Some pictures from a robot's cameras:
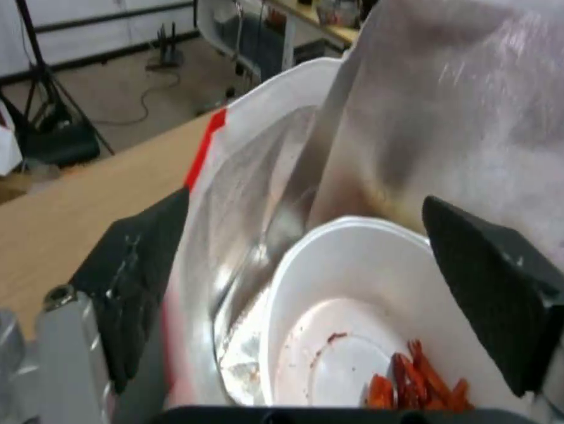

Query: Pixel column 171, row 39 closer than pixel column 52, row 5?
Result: no
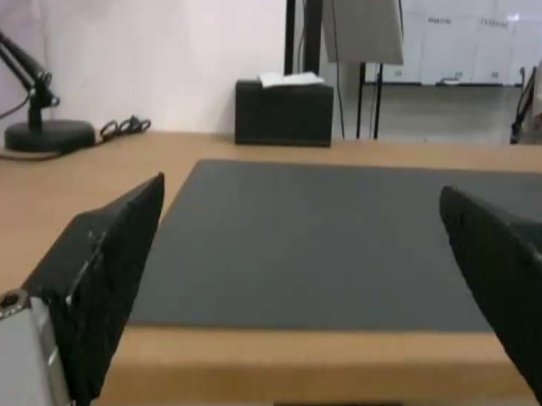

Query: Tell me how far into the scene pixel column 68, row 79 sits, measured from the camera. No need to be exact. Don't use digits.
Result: eighty-one centimetres
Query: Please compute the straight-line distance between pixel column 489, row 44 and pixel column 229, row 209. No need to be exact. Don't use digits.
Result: three hundred twenty-seven centimetres
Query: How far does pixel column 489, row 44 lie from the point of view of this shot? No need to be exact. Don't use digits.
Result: two hundred ninety-three centimetres
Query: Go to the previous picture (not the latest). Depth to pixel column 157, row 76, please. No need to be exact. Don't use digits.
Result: two hundred sixty-one centimetres
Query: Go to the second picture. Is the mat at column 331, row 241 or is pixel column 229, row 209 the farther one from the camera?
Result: pixel column 229, row 209
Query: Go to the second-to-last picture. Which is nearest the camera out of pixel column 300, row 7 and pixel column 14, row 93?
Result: pixel column 300, row 7
